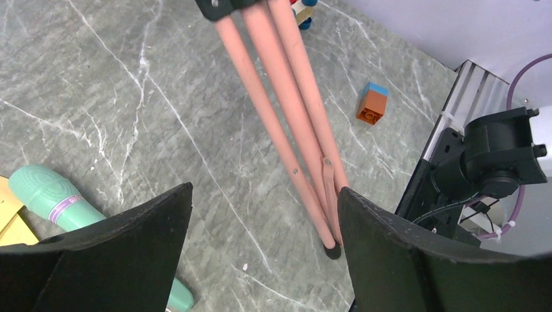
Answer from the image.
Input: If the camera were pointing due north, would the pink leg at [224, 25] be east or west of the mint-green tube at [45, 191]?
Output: East.
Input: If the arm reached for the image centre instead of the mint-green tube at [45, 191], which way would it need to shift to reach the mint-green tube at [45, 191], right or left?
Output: Left.
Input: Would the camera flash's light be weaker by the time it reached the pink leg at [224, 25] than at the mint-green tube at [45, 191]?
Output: No.
